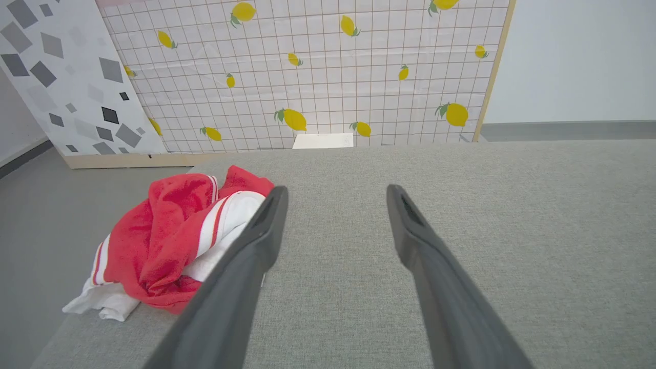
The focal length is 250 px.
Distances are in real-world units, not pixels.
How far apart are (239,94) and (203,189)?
0.626 metres

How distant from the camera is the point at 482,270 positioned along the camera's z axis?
0.224 metres

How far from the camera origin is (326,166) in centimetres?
37.9

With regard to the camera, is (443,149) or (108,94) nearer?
(443,149)

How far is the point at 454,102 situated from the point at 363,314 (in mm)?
773

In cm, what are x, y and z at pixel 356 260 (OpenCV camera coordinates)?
(3.0, 8.3, 24.6)

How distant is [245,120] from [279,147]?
0.148 metres

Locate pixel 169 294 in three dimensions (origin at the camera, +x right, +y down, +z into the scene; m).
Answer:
(-0.128, 0.098, 0.202)

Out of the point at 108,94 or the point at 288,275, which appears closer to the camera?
the point at 288,275

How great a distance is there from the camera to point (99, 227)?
0.812 meters

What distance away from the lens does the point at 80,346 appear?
204mm

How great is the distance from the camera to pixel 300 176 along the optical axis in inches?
14.39

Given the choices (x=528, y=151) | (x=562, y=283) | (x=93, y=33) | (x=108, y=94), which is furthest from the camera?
(x=108, y=94)

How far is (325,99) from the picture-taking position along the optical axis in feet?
2.674

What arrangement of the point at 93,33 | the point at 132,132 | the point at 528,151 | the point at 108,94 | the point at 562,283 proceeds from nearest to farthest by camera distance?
1. the point at 562,283
2. the point at 528,151
3. the point at 93,33
4. the point at 108,94
5. the point at 132,132

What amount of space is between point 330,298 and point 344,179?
0.166 metres

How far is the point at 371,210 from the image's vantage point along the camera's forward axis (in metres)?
0.297

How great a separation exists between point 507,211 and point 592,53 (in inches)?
39.62

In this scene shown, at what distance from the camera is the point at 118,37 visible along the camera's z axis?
737 mm

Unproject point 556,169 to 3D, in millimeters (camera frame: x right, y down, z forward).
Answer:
(323, -9, 340)

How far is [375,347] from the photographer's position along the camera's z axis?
7.35 inches

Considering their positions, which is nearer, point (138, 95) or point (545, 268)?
point (545, 268)

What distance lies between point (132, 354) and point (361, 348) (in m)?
0.186
